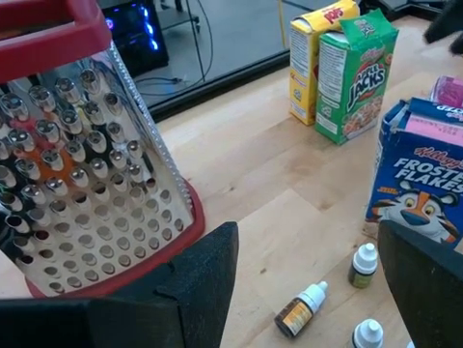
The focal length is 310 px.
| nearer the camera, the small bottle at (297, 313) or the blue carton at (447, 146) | blue carton |
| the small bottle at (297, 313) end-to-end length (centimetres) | 4.8 |
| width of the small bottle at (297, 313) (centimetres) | 1.7 |
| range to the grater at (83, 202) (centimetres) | 20.6 |
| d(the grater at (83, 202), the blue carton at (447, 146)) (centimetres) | 23.5 |
